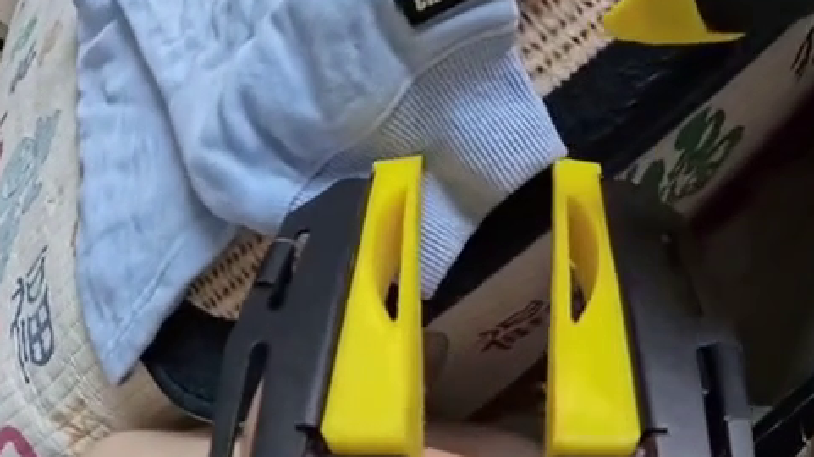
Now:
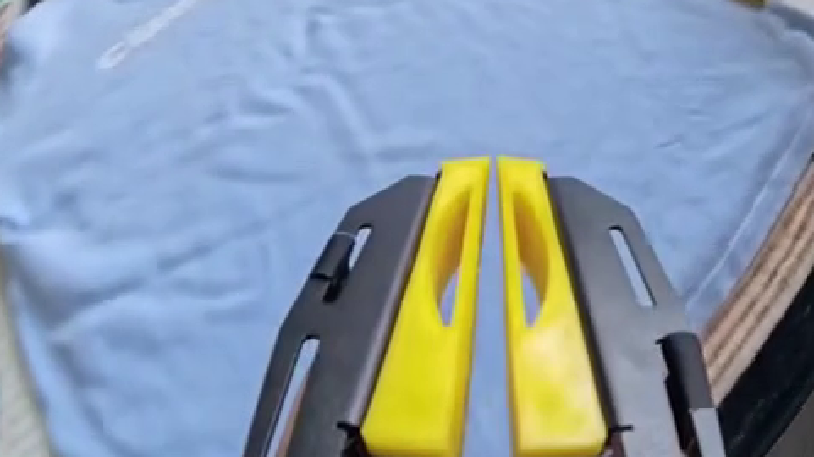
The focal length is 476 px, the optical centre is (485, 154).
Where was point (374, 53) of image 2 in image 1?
out of view
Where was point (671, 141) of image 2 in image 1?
out of view
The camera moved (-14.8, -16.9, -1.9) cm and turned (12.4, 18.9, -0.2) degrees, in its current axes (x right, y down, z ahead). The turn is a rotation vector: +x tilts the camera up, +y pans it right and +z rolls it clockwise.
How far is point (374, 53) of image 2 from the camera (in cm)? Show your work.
Match in image 1: out of view, so can't triangulate
Estimated depth ≈ 38.2 cm
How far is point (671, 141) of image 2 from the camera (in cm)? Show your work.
Match in image 1: out of view, so can't triangulate
Estimated depth ≈ 32.4 cm
